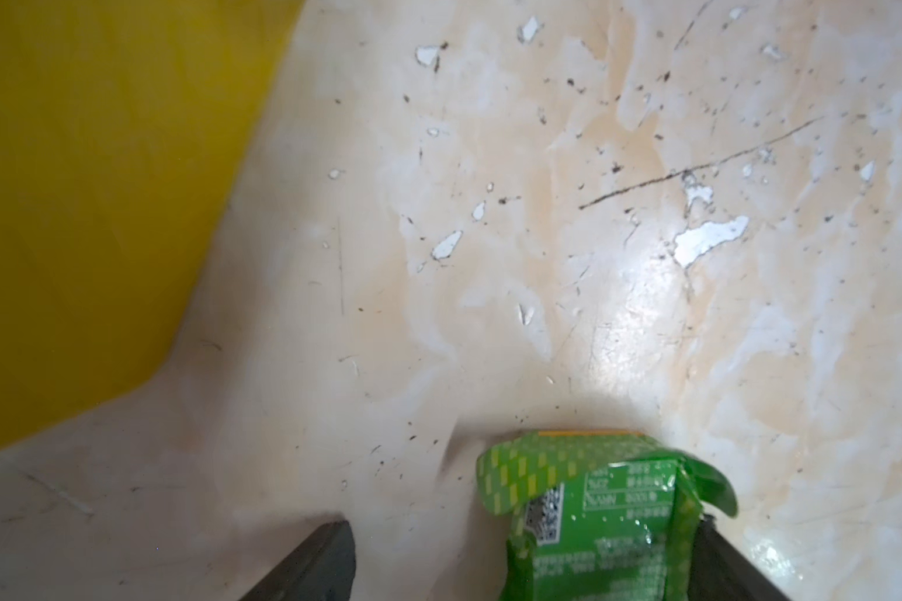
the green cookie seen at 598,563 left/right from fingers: 2.0cm to the right
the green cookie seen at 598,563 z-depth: 8.9cm
